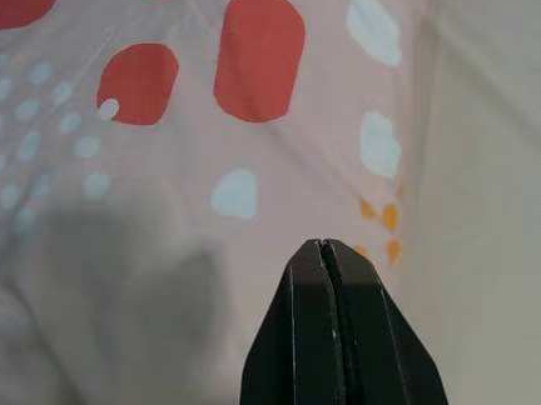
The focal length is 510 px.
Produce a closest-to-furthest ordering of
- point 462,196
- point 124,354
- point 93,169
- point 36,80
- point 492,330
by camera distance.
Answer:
point 124,354 < point 93,169 < point 36,80 < point 492,330 < point 462,196

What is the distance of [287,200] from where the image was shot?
0.816 feet

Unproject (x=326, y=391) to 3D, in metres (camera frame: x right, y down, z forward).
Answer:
(0.007, 0.025, 0.069)

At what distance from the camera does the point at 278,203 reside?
24.7 centimetres

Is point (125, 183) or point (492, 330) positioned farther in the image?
point (492, 330)

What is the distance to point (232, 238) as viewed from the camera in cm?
23.6

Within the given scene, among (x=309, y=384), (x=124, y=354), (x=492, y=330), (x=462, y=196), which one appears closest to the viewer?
(x=309, y=384)

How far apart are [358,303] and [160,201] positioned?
0.562ft

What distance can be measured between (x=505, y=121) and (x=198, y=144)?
265 mm

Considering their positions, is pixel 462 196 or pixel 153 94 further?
pixel 462 196

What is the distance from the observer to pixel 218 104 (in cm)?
25.9

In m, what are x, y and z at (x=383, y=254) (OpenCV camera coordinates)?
(0.059, 0.027, 0.266)

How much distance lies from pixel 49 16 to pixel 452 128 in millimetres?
291

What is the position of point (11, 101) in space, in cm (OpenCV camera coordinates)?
(-13.7, -5.4, 27.5)

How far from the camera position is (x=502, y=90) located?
0.410m

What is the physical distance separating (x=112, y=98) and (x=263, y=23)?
0.089m

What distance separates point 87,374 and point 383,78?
0.218 metres

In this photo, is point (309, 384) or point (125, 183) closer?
point (309, 384)

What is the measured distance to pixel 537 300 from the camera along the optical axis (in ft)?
1.093

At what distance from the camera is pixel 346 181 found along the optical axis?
0.868 feet

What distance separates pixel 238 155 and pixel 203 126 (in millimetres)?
23

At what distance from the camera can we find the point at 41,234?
0.235 meters

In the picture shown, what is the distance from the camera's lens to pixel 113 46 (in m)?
0.276
